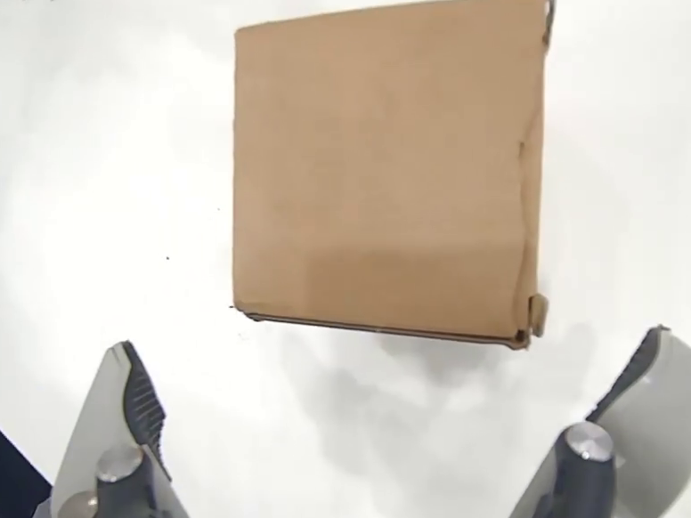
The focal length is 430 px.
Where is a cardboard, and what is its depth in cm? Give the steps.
Location: (392, 132)
Edge pixels: (387, 330), (395, 6)
Size in pixels = √((395 - 387)² + (330 - 6)²) = 324 px
Real size ≈ 8.0 cm
Distance from the camera = focal length × real size / size in pixels = 430 × 8.0 / 324 = 10.6 cm
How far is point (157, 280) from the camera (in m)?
0.225
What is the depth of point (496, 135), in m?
0.099
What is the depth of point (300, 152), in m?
0.112
